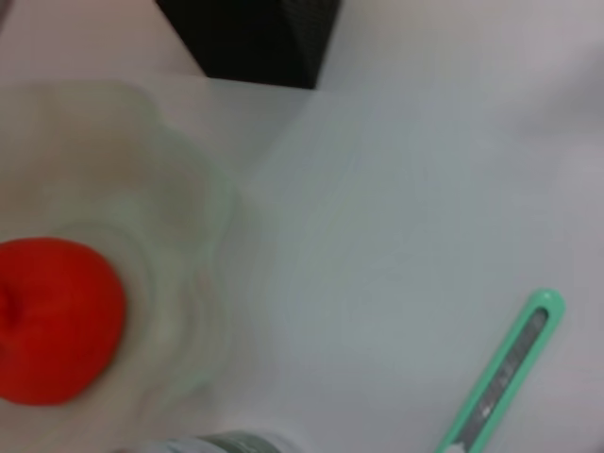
distance from point 557,428 to the knife located at 505,373 ... 1.2in
point 557,428 distance to camera ... 9.8in
the knife located at 505,373/point 159,92 closer to camera ... the knife located at 505,373
point 265,352 distance to camera ... 11.4in
